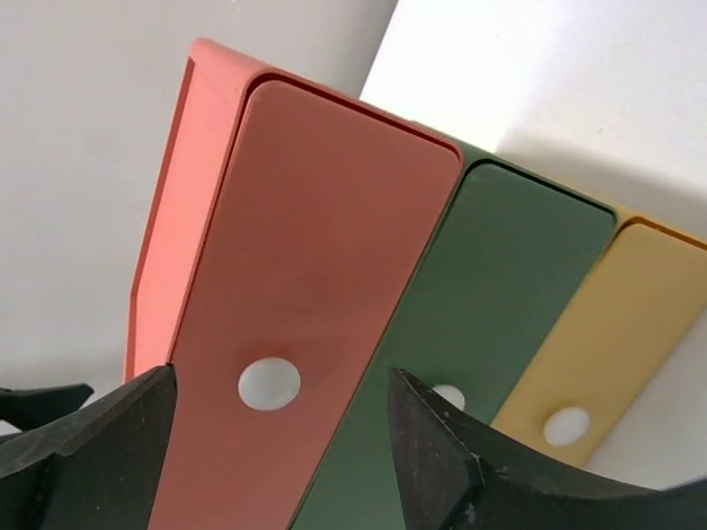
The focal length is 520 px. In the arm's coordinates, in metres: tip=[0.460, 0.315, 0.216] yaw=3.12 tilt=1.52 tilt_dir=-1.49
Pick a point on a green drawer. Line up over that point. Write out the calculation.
Green drawer: pixel (516, 245)
Where the gripper would land: (690, 465)
Offset right in the picture ~ 0.034 m (as if seen from straight overhead; perspective puts the point's pixel left of the landing spot)
Offset up in the picture ~ 0.052 m
Picture right, in the arm's axes = (cos(yaw), sin(yaw)) = (cos(3.12), sin(3.12)) = (-1.000, 0.022)
Picture up, in the arm's axes = (-sin(yaw), cos(yaw)) = (-0.022, -1.000)
Move = offset right * picture right + offset up * picture up = 0.034 * (-1.000, 0.022) + 0.052 * (-0.022, -1.000) = (-0.035, -0.051) m
Goal = tip + move = (0.460, 0.315) + (-0.035, -0.051) = (0.425, 0.264) m
Length of the move = sqrt((-0.035)**2 + (-0.051)**2) = 0.062 m
Lined up before the move (within 0.02 m)? 0.062 >= 0.02, so no
